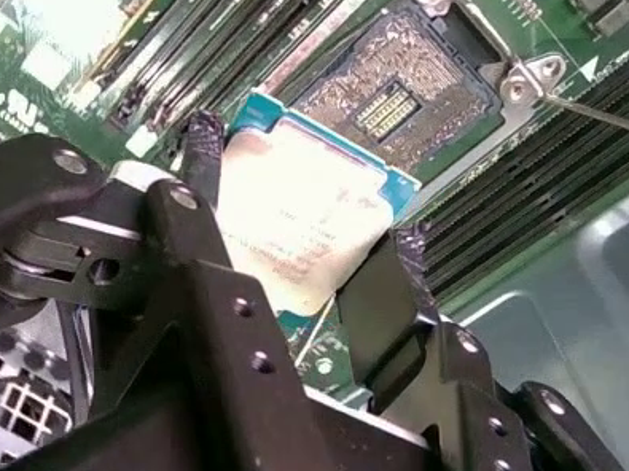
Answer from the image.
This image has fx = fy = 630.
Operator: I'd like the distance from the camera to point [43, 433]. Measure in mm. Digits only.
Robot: 279
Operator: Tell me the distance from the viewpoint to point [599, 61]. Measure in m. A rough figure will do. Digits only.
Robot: 0.22
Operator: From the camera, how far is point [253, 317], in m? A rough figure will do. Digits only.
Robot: 0.08
